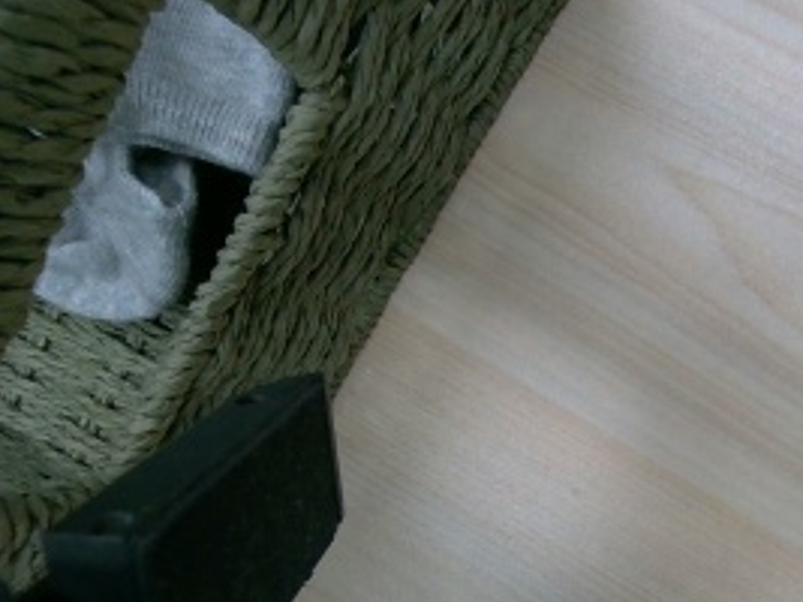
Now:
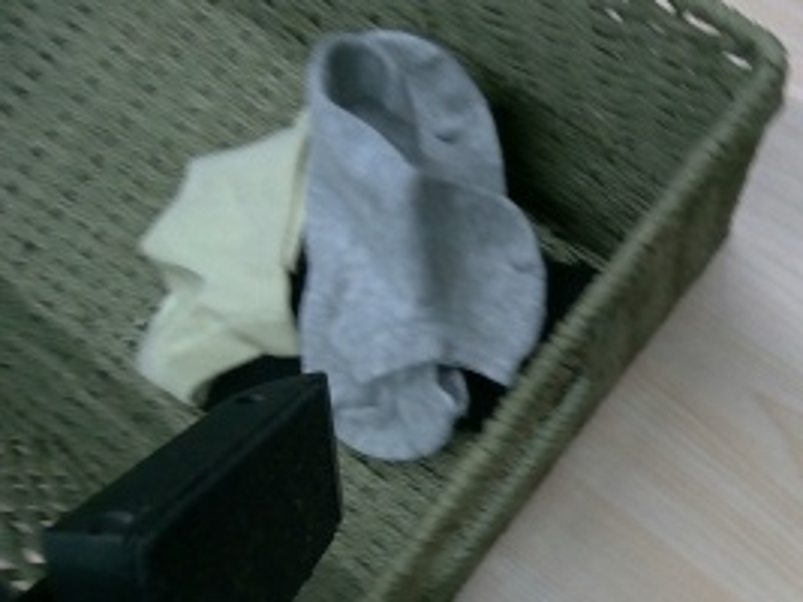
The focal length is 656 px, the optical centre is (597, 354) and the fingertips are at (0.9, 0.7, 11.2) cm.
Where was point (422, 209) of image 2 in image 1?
out of view
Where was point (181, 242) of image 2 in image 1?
out of view
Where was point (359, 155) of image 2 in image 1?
out of view
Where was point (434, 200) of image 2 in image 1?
out of view
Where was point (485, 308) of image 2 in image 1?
[208, 58]
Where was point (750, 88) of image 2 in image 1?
out of view
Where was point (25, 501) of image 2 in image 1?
out of view
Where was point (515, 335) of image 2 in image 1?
[257, 90]
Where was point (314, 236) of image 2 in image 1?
out of view
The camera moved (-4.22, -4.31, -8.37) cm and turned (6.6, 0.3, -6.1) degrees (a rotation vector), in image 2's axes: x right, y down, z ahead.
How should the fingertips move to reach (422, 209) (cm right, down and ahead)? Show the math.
Same point in image 1: out of view, so can't triangulate
Depth ≈ 22.4 cm
Right of the camera = (x - centre x) × depth / focal length = (422 - 597) × 22.4 / 656 = -6.0 cm
Down from the camera = (y - centre y) × depth / focal length = (209 - 354) × 22.4 / 656 = -5.0 cm
Offset = (right, down, depth) - fingertips = (-6.0, -5.0, 22.4) - (0.9, 0.7, 11.2) = (-6.9, -5.7, 11.2) cm
Between the fingers? no
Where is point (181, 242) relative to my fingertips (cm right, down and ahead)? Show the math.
Same point in image 1: out of view, so can't triangulate
Depth ≈ 26.1 cm
Right of the camera ≈ -16.7 cm
Down from the camera ≈ -4.5 cm
Offset = (right, down, depth) - fingertips = (-16.7, -4.5, 26.1) - (0.9, 0.7, 11.2) = (-17.6, -5.2, 14.9) cm
Between the fingers? no
